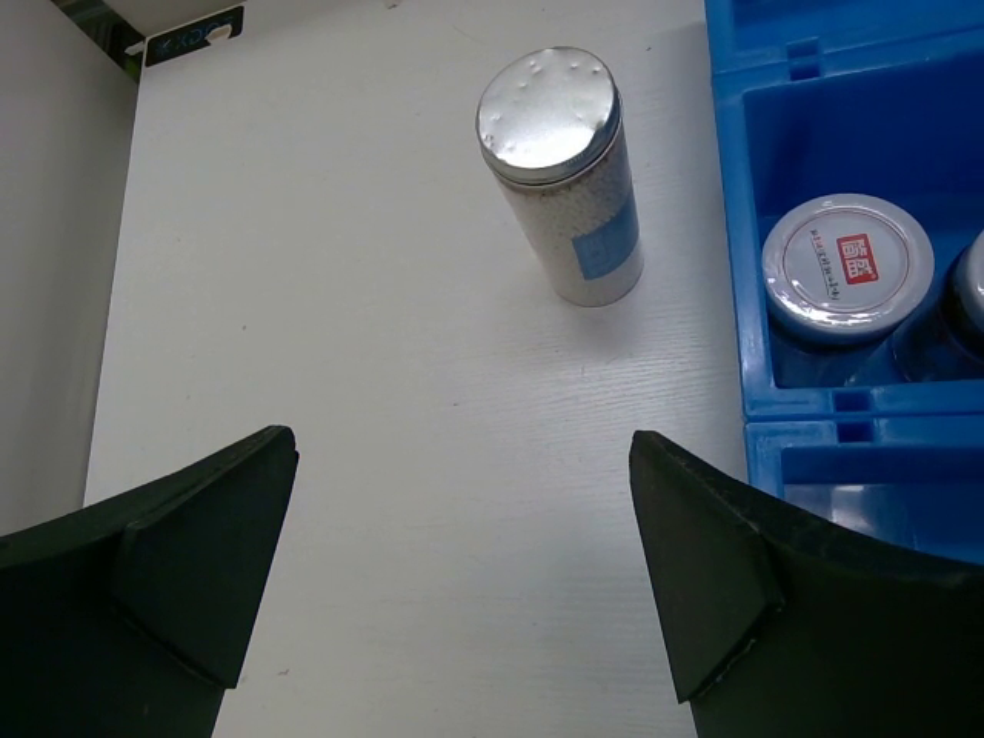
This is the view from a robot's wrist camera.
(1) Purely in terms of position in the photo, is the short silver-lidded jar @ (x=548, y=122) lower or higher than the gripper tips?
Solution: higher
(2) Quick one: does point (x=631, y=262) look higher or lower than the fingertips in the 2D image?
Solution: higher
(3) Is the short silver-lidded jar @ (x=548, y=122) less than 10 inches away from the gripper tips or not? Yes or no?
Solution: yes
